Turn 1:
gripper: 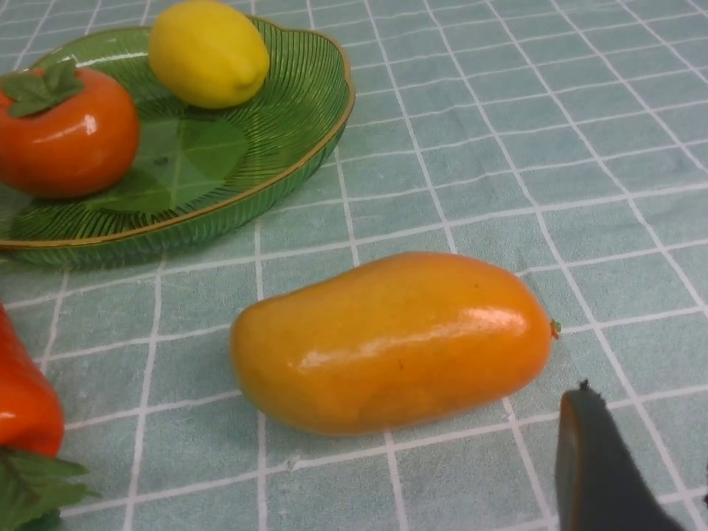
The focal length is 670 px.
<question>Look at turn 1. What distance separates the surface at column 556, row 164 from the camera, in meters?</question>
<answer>Approx. 0.368 m.</answer>
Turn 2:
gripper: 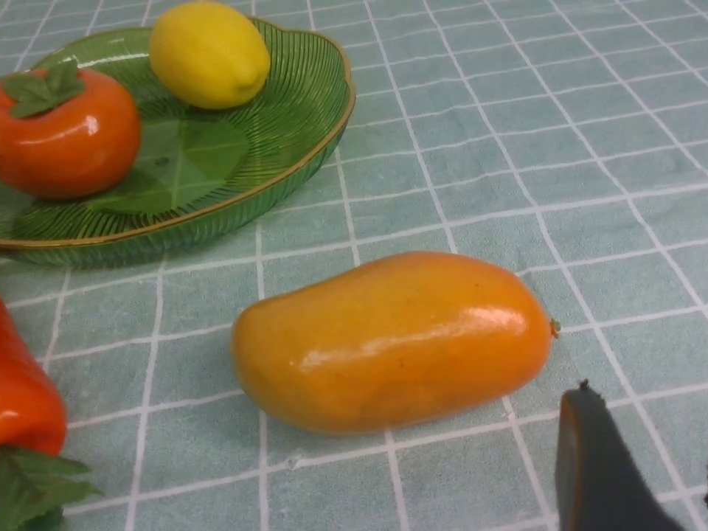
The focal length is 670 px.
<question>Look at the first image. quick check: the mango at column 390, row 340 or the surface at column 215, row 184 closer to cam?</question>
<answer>The mango at column 390, row 340.</answer>
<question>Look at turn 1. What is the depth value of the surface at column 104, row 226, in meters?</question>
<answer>Approx. 0.378 m.</answer>
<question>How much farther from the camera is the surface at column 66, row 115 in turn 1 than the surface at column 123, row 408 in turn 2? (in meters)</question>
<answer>0.082 m.</answer>
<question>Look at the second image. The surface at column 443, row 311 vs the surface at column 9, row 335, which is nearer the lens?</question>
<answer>The surface at column 443, row 311.</answer>
